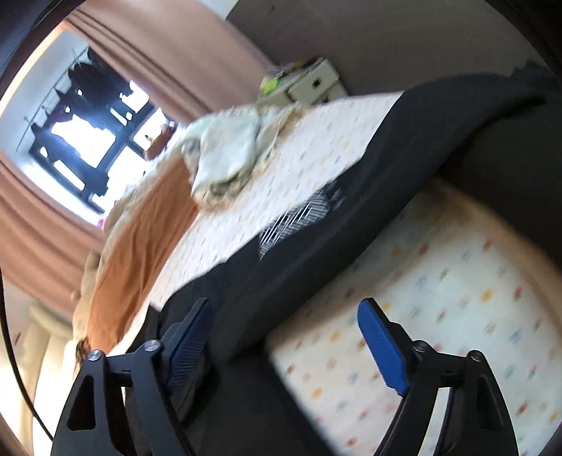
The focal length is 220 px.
Q: what is distance of the spot at column 138, row 143 to the camera
(A) 131.9 in
(B) 244.0 in
(C) 71.3 in
A: C
Q: Find the distance between the spot at column 410, row 405 and the camera.
(A) 2.6 in
(B) 1.5 in
(C) 0.5 in
(D) 0.9 in
A: B
Q: i need the depth for the spot at column 182, row 308
(A) 9.2 in
(B) 13.3 in
A: B
